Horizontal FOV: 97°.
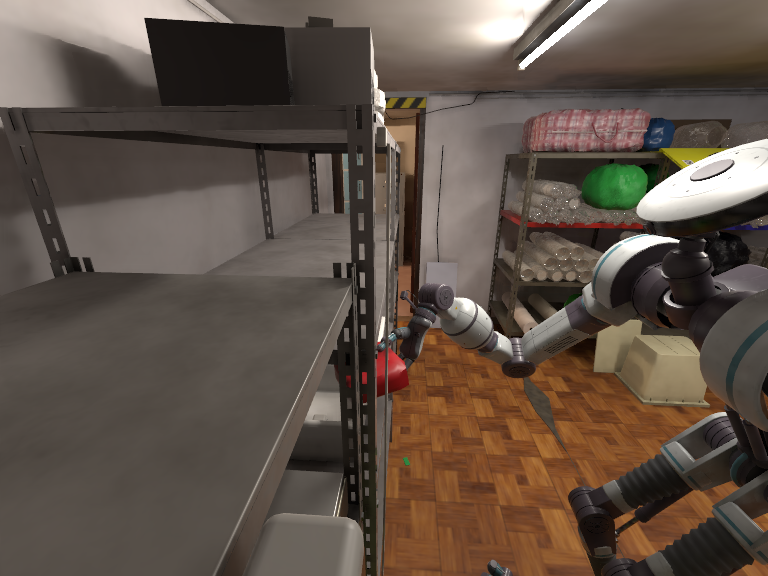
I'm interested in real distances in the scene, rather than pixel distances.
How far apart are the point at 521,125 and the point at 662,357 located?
1924 mm

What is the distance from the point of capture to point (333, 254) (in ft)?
4.251

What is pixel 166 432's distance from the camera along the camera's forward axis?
0.804 feet

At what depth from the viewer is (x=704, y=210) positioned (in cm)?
55.4

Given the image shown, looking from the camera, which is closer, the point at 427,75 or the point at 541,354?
the point at 541,354

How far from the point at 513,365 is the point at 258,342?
1.017 metres

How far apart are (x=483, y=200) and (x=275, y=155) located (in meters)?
1.807

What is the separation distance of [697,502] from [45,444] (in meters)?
2.327

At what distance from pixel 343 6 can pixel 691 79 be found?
2463 mm

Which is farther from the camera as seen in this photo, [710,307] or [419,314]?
[419,314]

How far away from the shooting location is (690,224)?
573mm

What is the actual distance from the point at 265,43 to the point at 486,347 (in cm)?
100.9

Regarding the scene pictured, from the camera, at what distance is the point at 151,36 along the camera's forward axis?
0.665 m

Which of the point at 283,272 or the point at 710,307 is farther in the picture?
the point at 283,272

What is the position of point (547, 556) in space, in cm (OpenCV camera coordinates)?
(65.2, 107.1, 136.0)

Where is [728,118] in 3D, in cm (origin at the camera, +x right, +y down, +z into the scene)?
(261.3, -128.6, 258.6)

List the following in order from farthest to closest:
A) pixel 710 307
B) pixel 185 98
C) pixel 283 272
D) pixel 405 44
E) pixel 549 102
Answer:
pixel 549 102
pixel 405 44
pixel 283 272
pixel 185 98
pixel 710 307

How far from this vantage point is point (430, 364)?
2.642 metres

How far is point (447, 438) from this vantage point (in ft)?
6.357

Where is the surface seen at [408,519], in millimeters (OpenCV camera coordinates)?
(108, 1018, 1499)

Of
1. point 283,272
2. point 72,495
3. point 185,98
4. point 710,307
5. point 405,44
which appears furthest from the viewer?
point 405,44

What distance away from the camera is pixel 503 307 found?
300.5 centimetres

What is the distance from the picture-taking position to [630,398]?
7.439ft
